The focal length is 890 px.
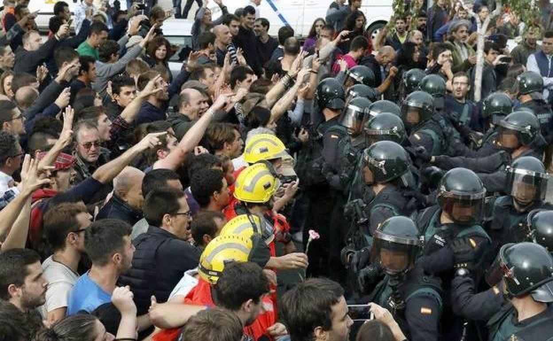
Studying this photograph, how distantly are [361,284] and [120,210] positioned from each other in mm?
1869

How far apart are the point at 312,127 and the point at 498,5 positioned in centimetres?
523

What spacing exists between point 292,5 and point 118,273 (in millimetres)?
17608

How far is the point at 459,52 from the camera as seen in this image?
575 inches

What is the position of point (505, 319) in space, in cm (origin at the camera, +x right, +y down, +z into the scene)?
(132, 86, 512)

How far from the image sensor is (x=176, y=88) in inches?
443

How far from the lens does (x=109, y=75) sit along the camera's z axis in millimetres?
11758

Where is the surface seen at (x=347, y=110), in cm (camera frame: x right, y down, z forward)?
(72, -61, 898)

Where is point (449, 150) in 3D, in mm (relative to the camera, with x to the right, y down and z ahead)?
(1858, -212, 9547)

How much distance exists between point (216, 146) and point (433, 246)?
2766mm

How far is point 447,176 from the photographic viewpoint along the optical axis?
21.3 ft

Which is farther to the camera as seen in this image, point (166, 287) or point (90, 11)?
point (90, 11)

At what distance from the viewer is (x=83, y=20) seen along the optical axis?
15.7m

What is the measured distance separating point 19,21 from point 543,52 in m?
8.64

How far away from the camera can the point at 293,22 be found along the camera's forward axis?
22094 millimetres

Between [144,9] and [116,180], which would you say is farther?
[144,9]

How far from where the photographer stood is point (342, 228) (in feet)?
29.1

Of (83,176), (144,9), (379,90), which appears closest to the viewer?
(83,176)

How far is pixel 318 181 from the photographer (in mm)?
8930

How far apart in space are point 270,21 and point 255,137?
15.1 m

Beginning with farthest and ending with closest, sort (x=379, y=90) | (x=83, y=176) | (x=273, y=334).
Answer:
(x=379, y=90)
(x=83, y=176)
(x=273, y=334)

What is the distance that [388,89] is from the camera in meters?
13.2
